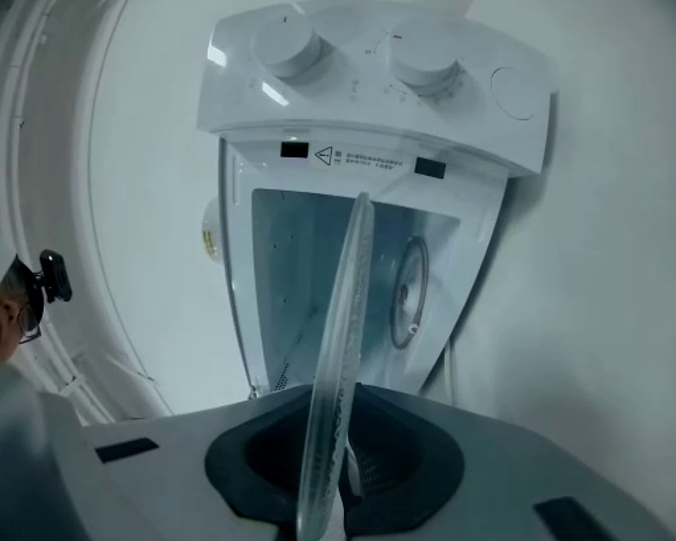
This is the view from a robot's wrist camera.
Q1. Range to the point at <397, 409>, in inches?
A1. roughly 2.7 in

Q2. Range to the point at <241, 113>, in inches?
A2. roughly 3.9 in

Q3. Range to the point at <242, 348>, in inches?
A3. roughly 9.0 in

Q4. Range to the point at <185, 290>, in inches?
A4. roughly 21.7 in

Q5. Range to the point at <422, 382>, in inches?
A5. roughly 8.5 in

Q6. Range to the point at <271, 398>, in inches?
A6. roughly 3.1 in

